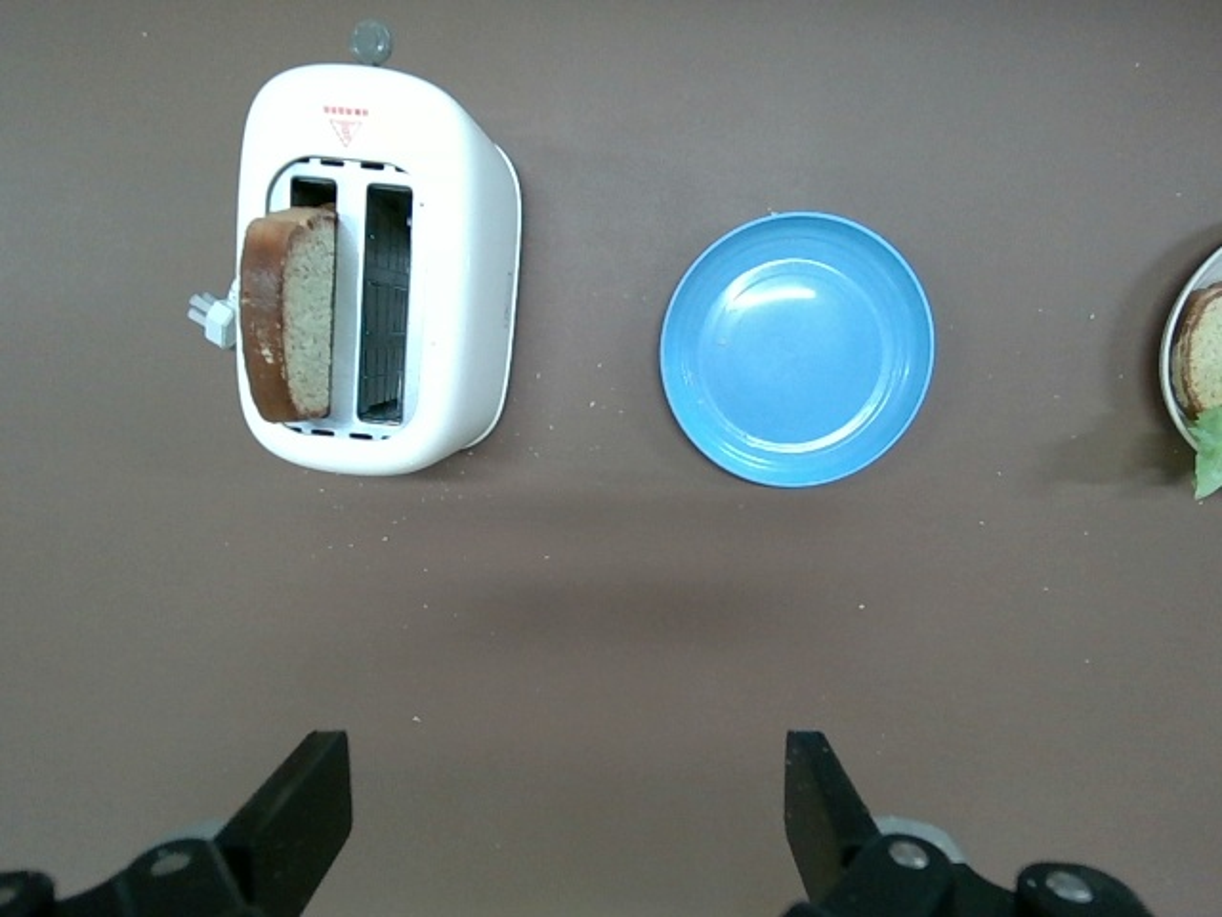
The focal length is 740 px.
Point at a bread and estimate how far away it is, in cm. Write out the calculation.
Position in the image: (287, 281)
Edges: (281, 421), (289, 209)
Size in the image = sqrt((289 - 281)**2 + (421 - 209)**2) = 212 px
Actual size ~ 10.3 cm
Depth = focal length * actual size / size in the image = 740 * 10.3 / 212 = 36.0 cm
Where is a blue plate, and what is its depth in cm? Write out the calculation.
Position in the image: (799, 323)
Edges: (661, 349), (934, 349)
Size in the image = 934 - 661 = 273 px
Actual size ~ 19.8 cm
Depth = focal length * actual size / size in the image = 740 * 19.8 / 273 = 53.7 cm
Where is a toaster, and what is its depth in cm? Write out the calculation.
Position in the image: (367, 142)
Edges: (335, 470), (378, 67)
Size in the image = sqrt((378 - 335)**2 + (470 - 67)**2) = 405 px
Actual size ~ 21.8 cm
Depth = focal length * actual size / size in the image = 740 * 21.8 / 405 = 39.8 cm
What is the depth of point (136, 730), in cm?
63.1
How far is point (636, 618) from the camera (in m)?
0.603
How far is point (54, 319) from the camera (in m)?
0.571
